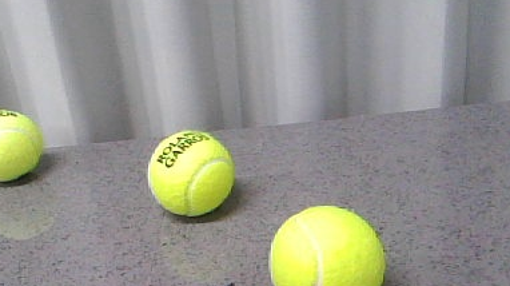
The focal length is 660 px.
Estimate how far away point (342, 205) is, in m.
0.515
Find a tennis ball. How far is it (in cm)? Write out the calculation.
Position in the image: (327, 258)
Opposite edges: (270, 263), (385, 263)
Size in pixels = 385 − 270 = 115 px
Actual size ≈ 6.5 cm
Distance = focal length × actual size / size in pixels = 660 × 6.5 / 115 = 37.3 cm
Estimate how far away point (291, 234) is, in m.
0.379
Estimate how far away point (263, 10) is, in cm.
65.4
